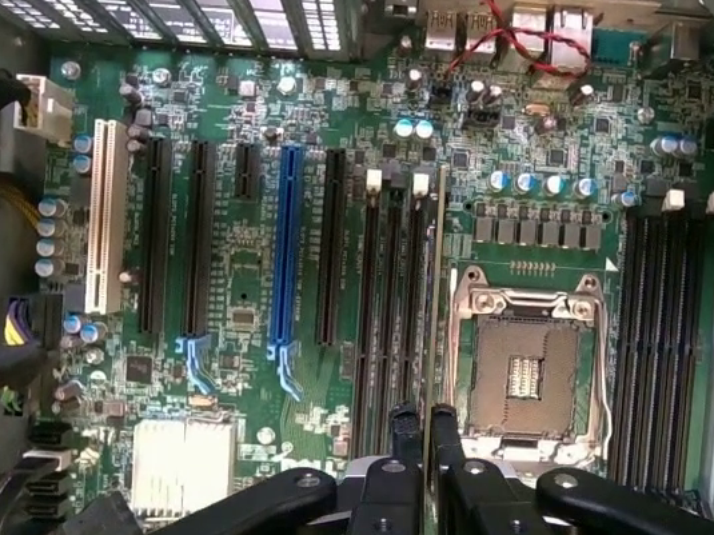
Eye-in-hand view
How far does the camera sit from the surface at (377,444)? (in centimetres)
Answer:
24.6 centimetres
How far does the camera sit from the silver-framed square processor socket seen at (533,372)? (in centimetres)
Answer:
24.6 centimetres
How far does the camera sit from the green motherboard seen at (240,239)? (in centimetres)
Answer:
25.0 centimetres
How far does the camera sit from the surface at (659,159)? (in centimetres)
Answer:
24.5 centimetres
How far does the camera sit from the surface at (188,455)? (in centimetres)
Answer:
24.1 centimetres
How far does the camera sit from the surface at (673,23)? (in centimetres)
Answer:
22.1 centimetres
